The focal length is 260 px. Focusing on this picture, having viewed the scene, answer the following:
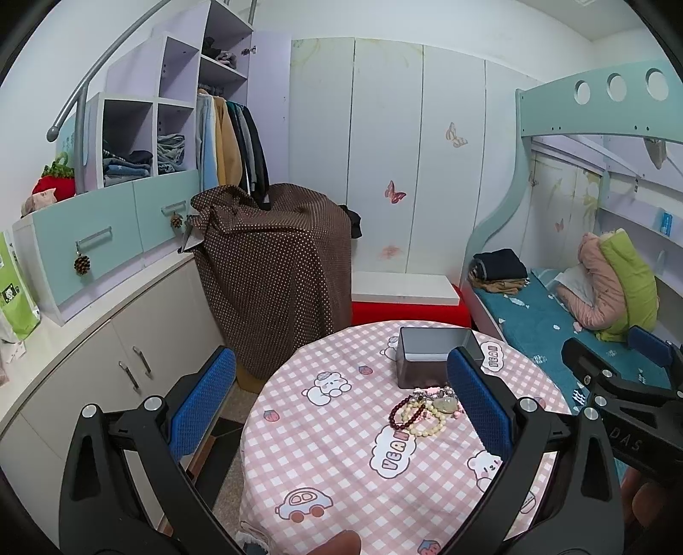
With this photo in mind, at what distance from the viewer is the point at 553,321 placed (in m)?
1.001

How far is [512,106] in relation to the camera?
1.092m

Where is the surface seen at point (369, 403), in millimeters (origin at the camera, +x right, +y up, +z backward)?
(44, -207, -384)

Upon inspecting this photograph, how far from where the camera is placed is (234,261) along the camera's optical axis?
86.2cm

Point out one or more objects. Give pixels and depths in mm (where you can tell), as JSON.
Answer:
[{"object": "box", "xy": [436, 360], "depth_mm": 382}, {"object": "jewelry", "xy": [423, 412], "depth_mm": 360}, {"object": "counter", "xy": [106, 302]}]

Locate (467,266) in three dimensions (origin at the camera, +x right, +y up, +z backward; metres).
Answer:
(0.781, 0.053, -1.511)

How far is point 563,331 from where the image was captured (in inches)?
36.23

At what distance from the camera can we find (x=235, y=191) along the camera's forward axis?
1.037 metres

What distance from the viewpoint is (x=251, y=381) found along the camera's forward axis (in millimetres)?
1143

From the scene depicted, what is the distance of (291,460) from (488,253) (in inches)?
59.74

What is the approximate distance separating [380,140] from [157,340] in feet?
4.586

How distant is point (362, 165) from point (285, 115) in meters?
0.528

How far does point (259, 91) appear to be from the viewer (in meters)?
1.159

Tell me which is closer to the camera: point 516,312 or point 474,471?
point 474,471

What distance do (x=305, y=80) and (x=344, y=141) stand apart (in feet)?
1.476

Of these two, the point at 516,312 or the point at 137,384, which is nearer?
the point at 137,384

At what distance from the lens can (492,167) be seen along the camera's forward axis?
128.3 centimetres
